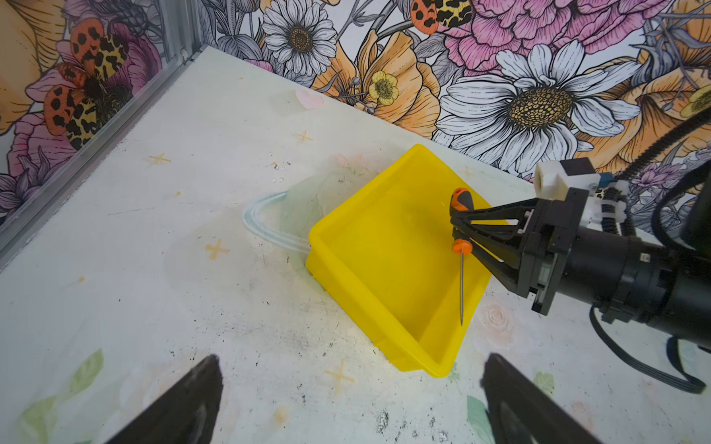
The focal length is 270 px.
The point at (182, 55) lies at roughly 473 mm from the camera.
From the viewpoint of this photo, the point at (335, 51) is 476 mm away.
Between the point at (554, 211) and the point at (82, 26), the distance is 521 mm.
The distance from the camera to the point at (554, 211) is 218 mm.
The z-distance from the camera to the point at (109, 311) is 243 mm.
